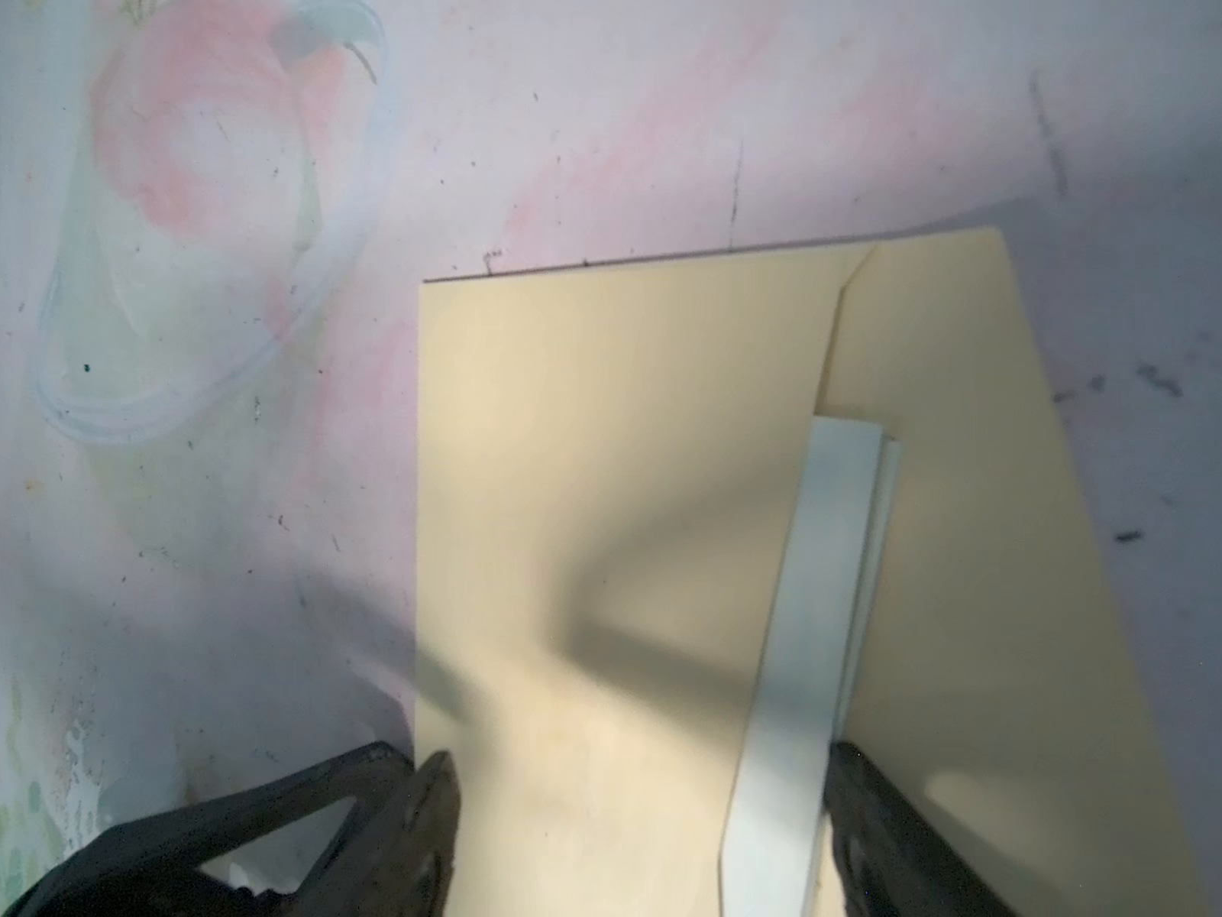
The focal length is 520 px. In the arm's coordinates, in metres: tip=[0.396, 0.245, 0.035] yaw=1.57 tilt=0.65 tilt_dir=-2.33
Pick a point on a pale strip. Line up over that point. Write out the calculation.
Pale strip: at (800, 634)
Going straight down, the gripper lands at: (672, 727)
Offset right in the picture ≈ 0.026 m
Offset up in the picture ≈ 0.023 m
Picture right, in the arm's axes = (cos(yaw), sin(yaw)) = (cos(1.57), sin(1.57)) = (0.001, 1.000)
Picture up, in the arm's axes = (-sin(yaw), cos(yaw)) = (-1.000, 0.001)
Move = offset right × picture right + offset up × picture up = 0.026 × (0.001, 1.000) + 0.023 × (-1.000, 0.001) = (-0.023, 0.026) m
Goal = tip + move = (0.396, 0.245) + (-0.023, 0.026) = (0.373, 0.271) m
Distance to move = √((-0.023)² + 0.026²) = 0.035 m
Already lined up (within 0.02 m)? 0.035 ≥ 0.02, so no
